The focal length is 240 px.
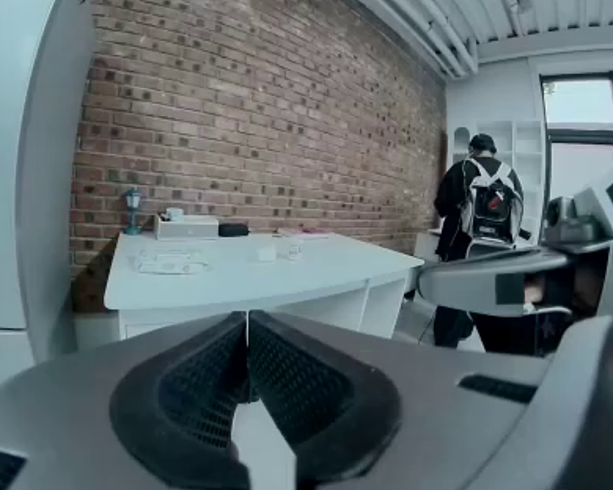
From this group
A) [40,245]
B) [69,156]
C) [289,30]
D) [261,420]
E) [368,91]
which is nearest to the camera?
[40,245]

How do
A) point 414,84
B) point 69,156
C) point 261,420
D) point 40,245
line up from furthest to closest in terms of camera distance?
point 414,84, point 261,420, point 69,156, point 40,245

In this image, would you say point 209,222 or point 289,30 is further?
point 289,30

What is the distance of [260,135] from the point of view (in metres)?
1.081

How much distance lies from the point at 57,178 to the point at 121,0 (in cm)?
84.4

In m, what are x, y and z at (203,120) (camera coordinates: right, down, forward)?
(-0.435, -0.545, 0.871)

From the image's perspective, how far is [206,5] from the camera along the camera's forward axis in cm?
69.5

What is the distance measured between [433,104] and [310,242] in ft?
8.066

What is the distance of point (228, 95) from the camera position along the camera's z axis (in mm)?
913

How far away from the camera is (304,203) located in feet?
4.539

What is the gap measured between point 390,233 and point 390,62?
1.505m

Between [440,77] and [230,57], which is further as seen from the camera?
[440,77]

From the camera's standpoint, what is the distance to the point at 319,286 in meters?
0.687

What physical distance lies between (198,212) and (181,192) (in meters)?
0.125

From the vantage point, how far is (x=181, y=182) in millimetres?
889

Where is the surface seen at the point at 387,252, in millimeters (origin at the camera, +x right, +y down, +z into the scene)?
(408, 41, 1230)

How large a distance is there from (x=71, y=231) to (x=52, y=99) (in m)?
0.588

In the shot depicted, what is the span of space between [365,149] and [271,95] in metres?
0.858

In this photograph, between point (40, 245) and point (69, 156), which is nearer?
point (40, 245)

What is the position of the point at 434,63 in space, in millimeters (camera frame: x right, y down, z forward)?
(1659, -2029, 2279)

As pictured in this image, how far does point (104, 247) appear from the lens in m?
0.742

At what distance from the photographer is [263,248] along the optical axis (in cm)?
76.1

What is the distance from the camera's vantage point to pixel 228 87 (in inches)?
35.49
